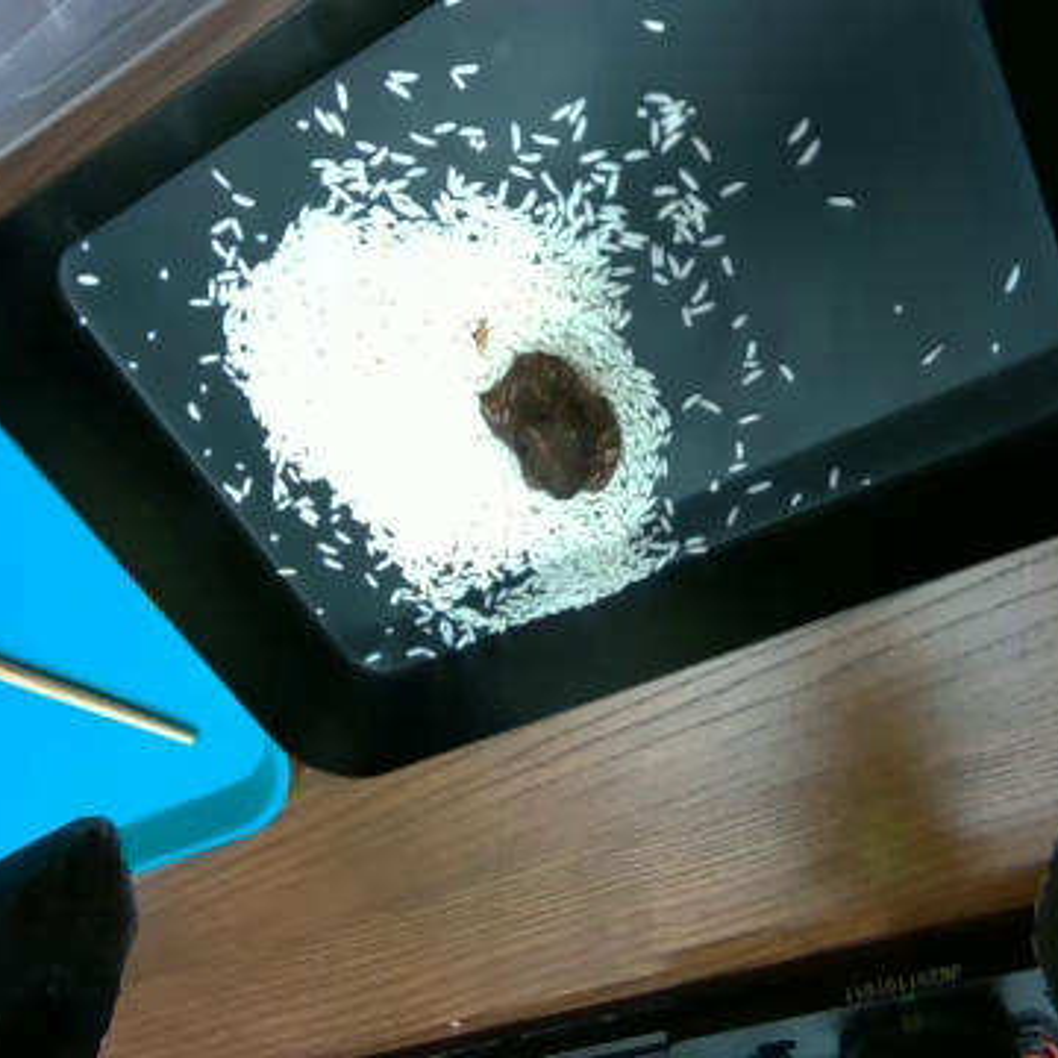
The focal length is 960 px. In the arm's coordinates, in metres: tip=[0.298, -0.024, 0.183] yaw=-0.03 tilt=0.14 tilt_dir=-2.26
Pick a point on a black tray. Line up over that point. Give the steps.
Black tray: pixel (1015, 442)
Going straight down, the gripper lands at: (642, 302)
Error right in the image ~ 0.104 m
Error up in the image ~ -0.034 m
Image right, in the arm's axes = (cos(yaw), sin(yaw)) = (cos(-0.03), sin(-0.03)) = (1.000, -0.030)
Image up, in the arm's axes = (-sin(yaw), cos(yaw)) = (0.030, 1.000)
Move = error right * image right + error up * image up = 0.104 * (1.000, -0.030) + (-0.034) * (0.030, 1.000) = (0.103, -0.037) m
Goal = tip + move = (0.298, -0.024) + (0.103, -0.037) = (0.401, -0.061) m
Length of the move = sqrt(0.103**2 + (-0.037)**2) = 0.109 m
Already lined up (within 0.02 m)? 0.109 >= 0.02, so no
